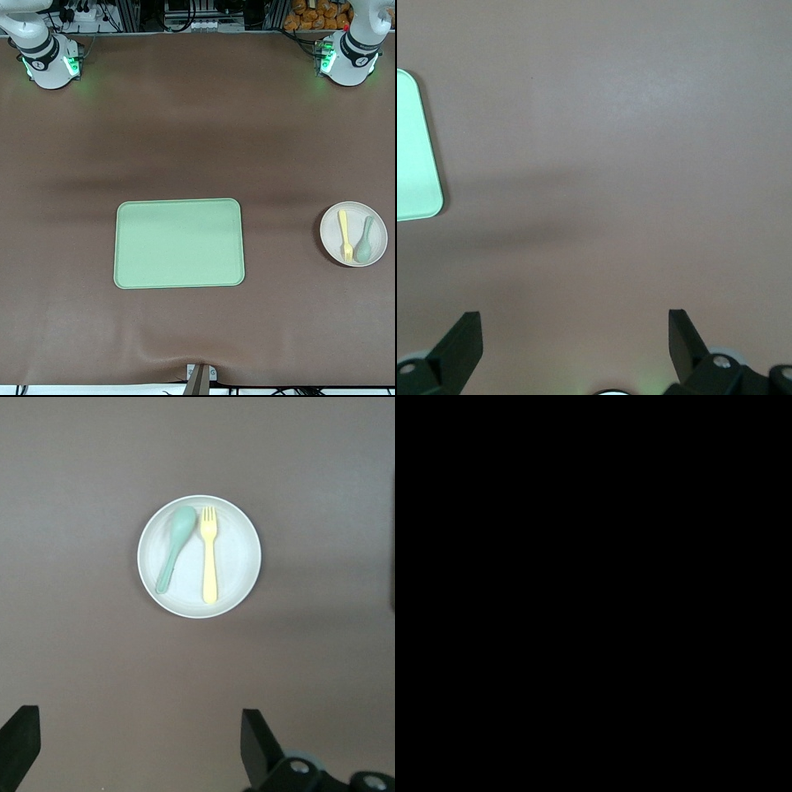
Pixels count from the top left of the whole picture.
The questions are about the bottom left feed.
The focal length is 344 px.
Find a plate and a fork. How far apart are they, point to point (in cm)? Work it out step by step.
Plate: pixel (240, 560), depth ≈ 57.3 cm
Fork: pixel (210, 555), depth ≈ 56.9 cm
Difference in the image plane ≈ 5.0 cm
Depth difference = 57.3 - 56.9 = 0.4 cm
Distance = sqrt(difference in the image plane^2 + depth difference^2) = sqrt(5.0^2 + 0.4^2) = 5.0 cm
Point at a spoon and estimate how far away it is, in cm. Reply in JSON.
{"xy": [173, 550], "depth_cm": 57.0}
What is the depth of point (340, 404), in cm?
52.7
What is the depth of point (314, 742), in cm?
61.7
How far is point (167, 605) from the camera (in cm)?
58.4
